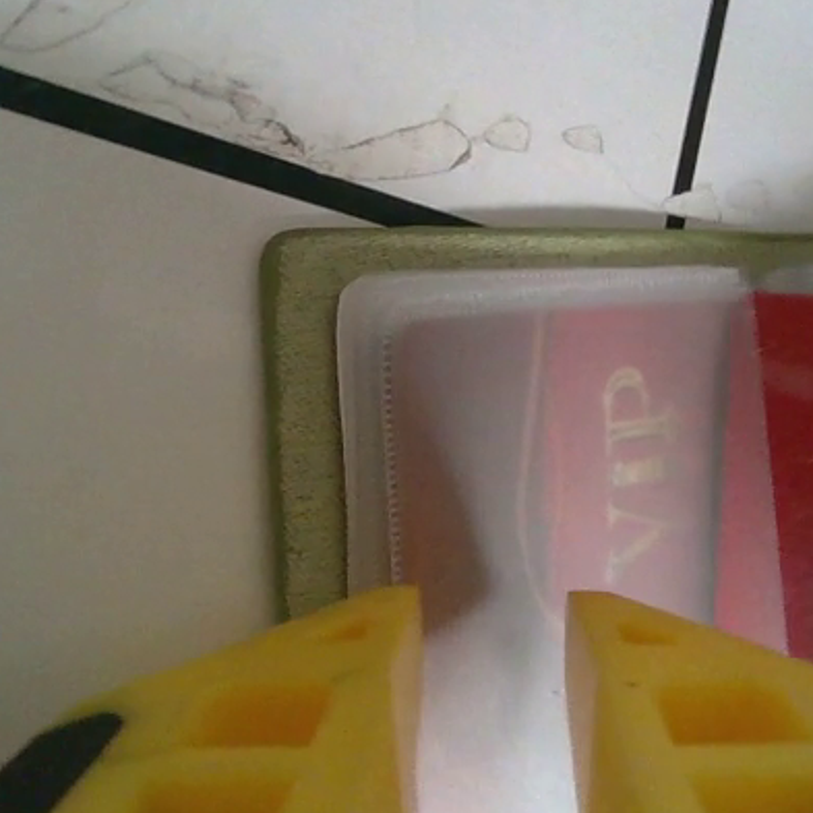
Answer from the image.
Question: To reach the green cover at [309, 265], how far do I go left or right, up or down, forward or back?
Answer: left by 2.1 cm / up by 3.7 cm / forward by 2.0 cm

